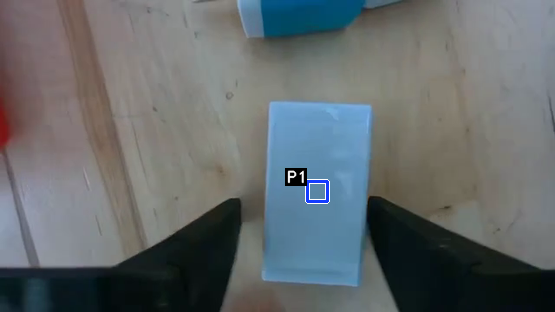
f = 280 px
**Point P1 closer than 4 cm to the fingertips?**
Yes.

